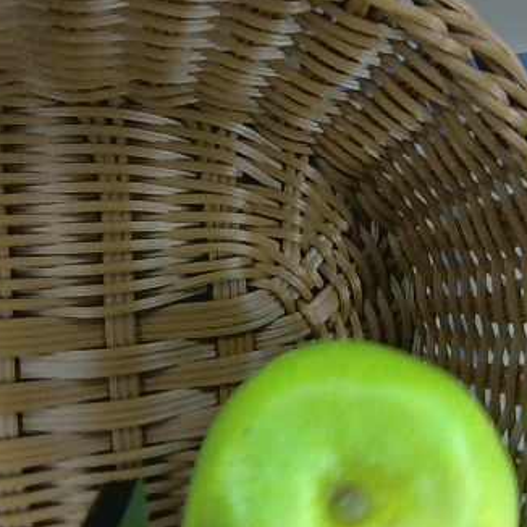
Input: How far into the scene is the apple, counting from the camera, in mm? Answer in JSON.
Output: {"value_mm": 176}
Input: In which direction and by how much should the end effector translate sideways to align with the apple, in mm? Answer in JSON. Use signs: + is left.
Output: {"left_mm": 2}
